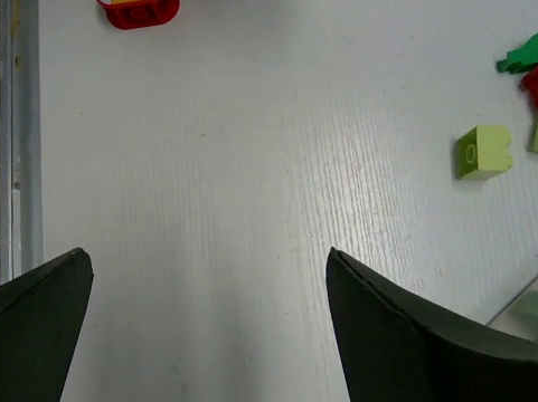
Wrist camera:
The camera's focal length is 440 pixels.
the green brick near x=483, y=155 width across - 3 cm
